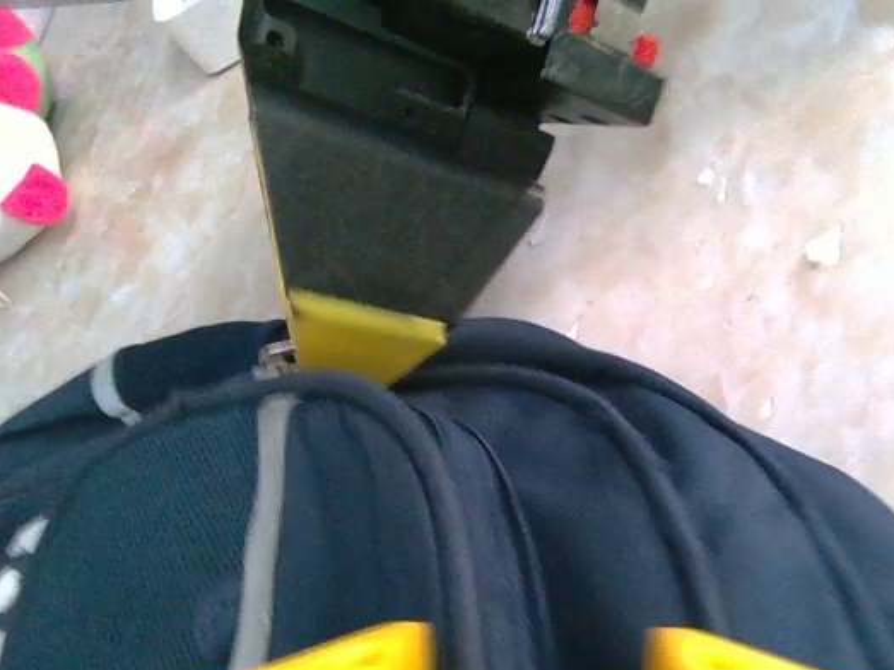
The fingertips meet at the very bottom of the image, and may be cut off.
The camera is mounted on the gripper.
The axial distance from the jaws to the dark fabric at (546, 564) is 37 mm.
